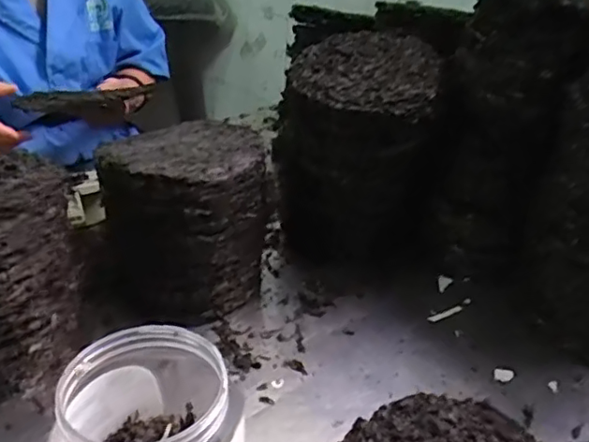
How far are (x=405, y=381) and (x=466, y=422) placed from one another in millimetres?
127

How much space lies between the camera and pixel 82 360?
410mm

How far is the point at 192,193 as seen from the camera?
67.0 cm

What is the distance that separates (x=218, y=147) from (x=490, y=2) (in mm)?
391

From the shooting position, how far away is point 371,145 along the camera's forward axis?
726 millimetres

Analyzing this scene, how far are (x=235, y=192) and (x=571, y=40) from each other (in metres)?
0.43

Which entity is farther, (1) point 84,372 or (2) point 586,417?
(2) point 586,417

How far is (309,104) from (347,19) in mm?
358

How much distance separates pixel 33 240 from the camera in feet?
1.92

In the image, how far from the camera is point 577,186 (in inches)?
25.58

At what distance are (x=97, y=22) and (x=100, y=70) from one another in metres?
0.09

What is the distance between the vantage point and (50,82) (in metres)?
1.00

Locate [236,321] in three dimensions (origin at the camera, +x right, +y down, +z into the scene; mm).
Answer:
(-79, 137, 796)

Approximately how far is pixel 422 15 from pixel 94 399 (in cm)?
73.2

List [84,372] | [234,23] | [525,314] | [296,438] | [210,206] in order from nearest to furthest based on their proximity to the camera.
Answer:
[84,372]
[296,438]
[210,206]
[525,314]
[234,23]

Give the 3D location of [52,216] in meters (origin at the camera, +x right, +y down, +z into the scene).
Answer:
(-0.248, -0.004, 0.610)

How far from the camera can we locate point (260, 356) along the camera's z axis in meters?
0.72

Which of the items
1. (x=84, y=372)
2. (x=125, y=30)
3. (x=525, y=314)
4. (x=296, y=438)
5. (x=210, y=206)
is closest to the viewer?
(x=84, y=372)

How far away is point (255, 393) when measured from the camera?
0.67 meters

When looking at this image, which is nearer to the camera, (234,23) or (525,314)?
(525,314)

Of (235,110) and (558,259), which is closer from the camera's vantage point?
(558,259)

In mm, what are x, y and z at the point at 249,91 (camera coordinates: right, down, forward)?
(-156, -452, 2038)

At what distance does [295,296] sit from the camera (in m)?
0.82
